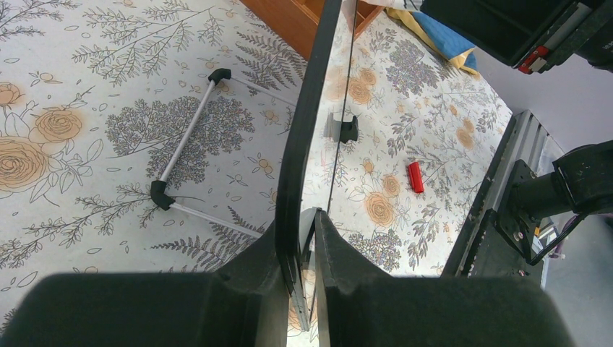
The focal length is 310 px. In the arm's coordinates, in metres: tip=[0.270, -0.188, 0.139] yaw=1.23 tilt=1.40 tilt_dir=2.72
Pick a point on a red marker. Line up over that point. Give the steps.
Red marker: pixel (413, 173)
Spot straight below the gripper: (231, 269)
Gap right in the picture ~ 0.219 m
Gap up in the picture ~ 0.145 m
Picture right, in the arm's axes = (cos(yaw), sin(yaw)) = (cos(1.23), sin(1.23)) = (0.334, 0.942)
Picture up, in the arm's axes = (-sin(yaw), cos(yaw)) = (-0.942, 0.334)
Move = gap right * picture right + gap up * picture up = 0.219 * (0.334, 0.942) + 0.145 * (-0.942, 0.334) = (-0.063, 0.255) m
Goal = tip + move = (0.270, -0.188) + (-0.063, 0.255) = (0.207, 0.067) m
Length of the move = sqrt((-0.063)**2 + 0.255**2) = 0.263 m
Lined up before moving (within 0.02 m)? 0.263 >= 0.02, so no
